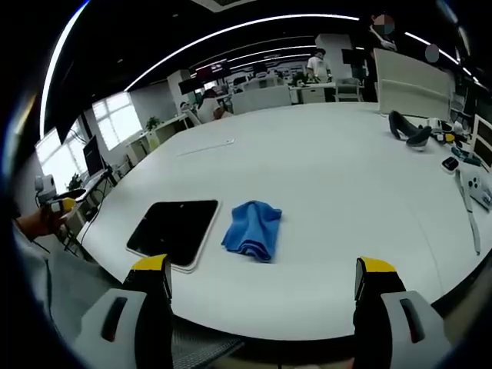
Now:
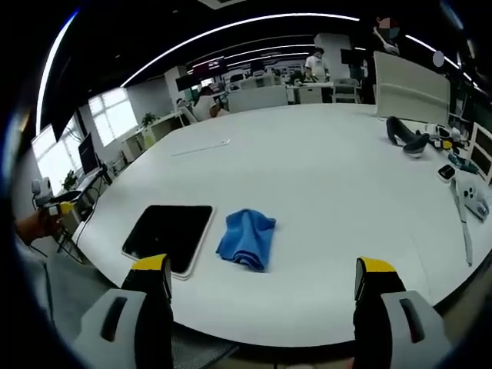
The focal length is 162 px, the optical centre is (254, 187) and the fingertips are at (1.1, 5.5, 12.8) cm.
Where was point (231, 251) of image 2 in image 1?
[236, 242]
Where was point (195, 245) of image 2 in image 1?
[200, 238]
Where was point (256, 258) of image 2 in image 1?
[262, 248]
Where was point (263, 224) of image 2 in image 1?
[269, 215]
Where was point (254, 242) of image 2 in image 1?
[261, 232]
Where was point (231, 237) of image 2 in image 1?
[236, 229]
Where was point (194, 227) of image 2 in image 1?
[199, 222]
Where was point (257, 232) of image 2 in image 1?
[263, 223]
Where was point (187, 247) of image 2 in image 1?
[192, 240]
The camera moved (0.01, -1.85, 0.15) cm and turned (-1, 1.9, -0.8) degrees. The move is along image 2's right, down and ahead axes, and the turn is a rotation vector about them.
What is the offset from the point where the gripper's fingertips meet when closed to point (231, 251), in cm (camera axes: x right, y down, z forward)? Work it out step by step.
Match in image 1: (236, 242)
Lens distortion: too large to triangulate
Depth by eye ≈ 23.3 cm
Right of the camera ≈ -3.6 cm
Down from the camera ≈ 9.9 cm
From the fingertips = (right, down, depth) − fingertips = (-3.6, 9.9, 23.3) − (1.1, 5.5, 12.8) = (-4.7, 4.4, 10.5) cm
Between the fingers? no
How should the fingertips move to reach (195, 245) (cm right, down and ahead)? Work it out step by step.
Match in image 1: (200, 238)
Lens distortion: too large to triangulate
Depth by eye ≈ 25.1 cm
Right of the camera ≈ -10.1 cm
Down from the camera ≈ 10.0 cm
From the fingertips = (right, down, depth) − fingertips = (-10.1, 10.0, 25.1) − (1.1, 5.5, 12.8) = (-11.2, 4.5, 12.3) cm
Between the fingers? no
